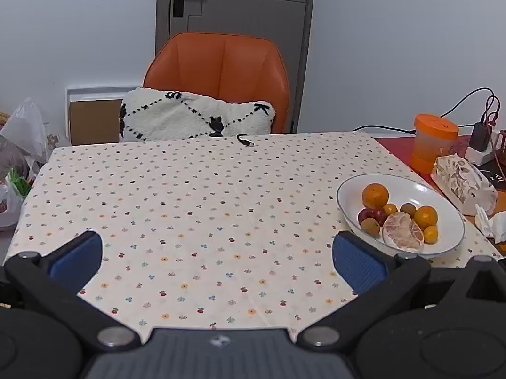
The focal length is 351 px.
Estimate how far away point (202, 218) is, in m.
0.486
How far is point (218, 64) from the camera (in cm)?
116.4
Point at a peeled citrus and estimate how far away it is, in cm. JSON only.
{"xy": [402, 230], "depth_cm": 42.5}
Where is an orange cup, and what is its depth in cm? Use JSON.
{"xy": [435, 142], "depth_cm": 61.6}
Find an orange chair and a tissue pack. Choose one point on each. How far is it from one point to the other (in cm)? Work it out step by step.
Orange chair: at (223, 72), depth ≈ 116.9 cm
Tissue pack: at (462, 182), depth ≈ 51.2 cm
Offset across the image ≈ 52.6 cm
Depth offset = 116.9 - 51.2 = 65.7 cm
Total distance = √(offset across the image² + depth offset²) = √(52.6² + 65.7²) = 84.2 cm
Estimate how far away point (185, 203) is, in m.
0.517
